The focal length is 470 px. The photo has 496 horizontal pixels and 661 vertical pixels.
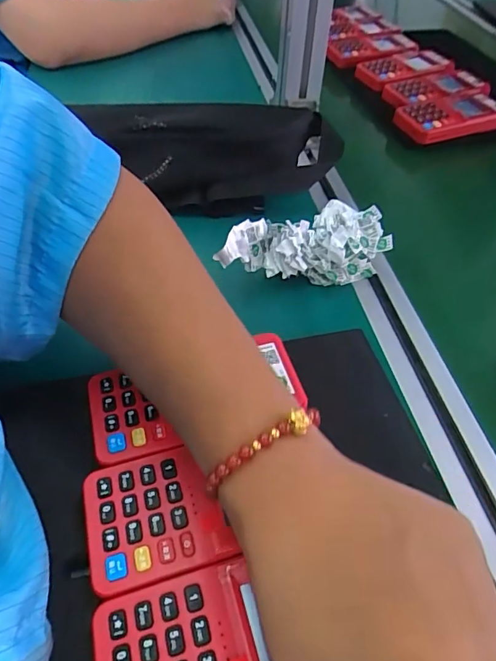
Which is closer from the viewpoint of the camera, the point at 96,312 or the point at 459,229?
the point at 96,312

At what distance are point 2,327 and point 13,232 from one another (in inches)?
2.07

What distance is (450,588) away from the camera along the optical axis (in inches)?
5.84

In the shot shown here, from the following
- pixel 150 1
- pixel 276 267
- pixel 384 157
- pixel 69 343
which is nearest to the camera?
pixel 69 343

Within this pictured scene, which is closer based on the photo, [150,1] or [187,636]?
[187,636]

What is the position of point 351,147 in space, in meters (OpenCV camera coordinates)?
(0.136, -0.241, 0.620)

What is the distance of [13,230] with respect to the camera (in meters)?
0.20

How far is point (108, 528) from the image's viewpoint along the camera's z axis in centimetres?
22.8

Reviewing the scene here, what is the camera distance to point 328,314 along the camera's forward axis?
38.8 cm

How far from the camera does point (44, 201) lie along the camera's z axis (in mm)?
220

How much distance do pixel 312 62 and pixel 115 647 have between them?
0.51m

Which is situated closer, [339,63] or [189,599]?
[189,599]

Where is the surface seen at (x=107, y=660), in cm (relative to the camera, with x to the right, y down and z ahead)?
(-5.8, 13.6, 19.5)

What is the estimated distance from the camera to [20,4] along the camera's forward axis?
62.8 centimetres

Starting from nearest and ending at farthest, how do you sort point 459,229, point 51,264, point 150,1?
point 51,264 → point 150,1 → point 459,229

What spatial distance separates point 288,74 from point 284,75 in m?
0.01

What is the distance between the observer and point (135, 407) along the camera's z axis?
269 mm

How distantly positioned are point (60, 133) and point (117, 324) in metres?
0.09

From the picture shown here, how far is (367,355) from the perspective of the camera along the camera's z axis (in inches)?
12.98

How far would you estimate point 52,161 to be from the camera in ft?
0.71

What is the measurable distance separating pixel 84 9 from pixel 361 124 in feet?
1.31

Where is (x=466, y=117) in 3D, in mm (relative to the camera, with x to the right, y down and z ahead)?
(241, -235, 517)

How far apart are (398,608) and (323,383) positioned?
0.19 meters
